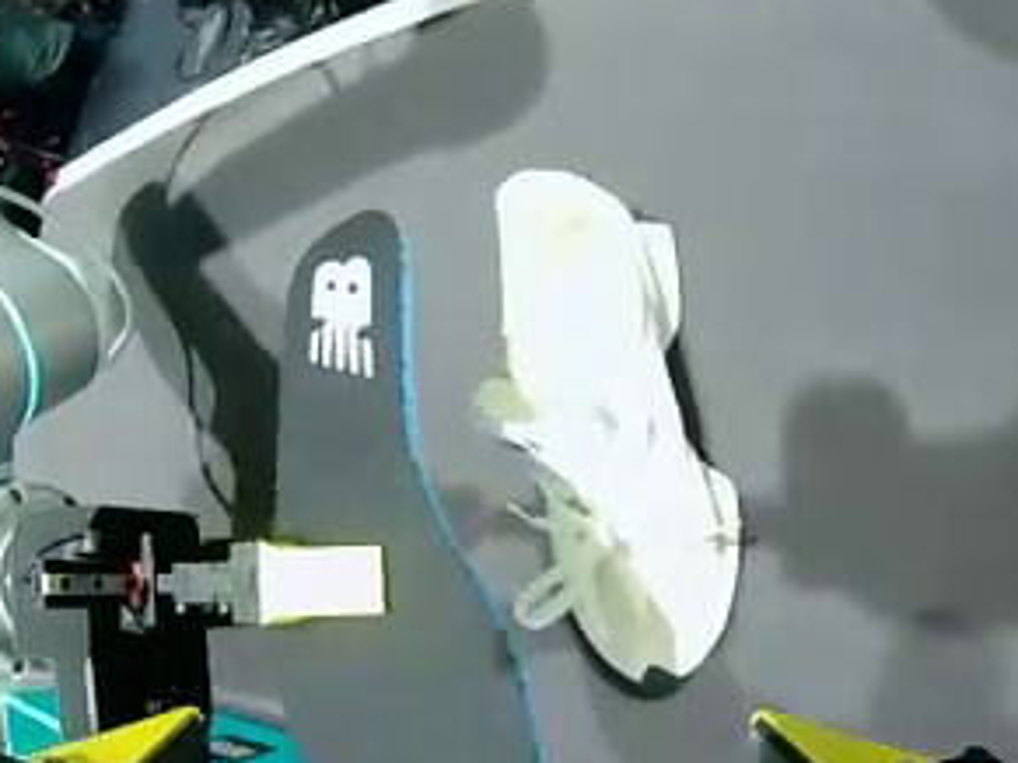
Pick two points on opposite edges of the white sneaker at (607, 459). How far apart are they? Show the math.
Physical span ≈ 27.1 cm
Opposite edges: (552, 173), (648, 672)
Apparent span = sqrt((648 - 552)^2 + (672 - 173)^2) = 508 px
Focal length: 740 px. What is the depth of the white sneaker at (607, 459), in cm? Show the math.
Depth = focal length * physical span / apparent span = 740 * 27.1 / 508 = 39.5 cm
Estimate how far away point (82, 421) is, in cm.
73.5
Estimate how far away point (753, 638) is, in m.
0.413
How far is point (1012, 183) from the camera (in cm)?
35.7
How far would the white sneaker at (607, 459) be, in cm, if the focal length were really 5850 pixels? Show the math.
Depth = focal length * physical span / apparent span = 5850 * 27.1 / 508 = 312.1 cm
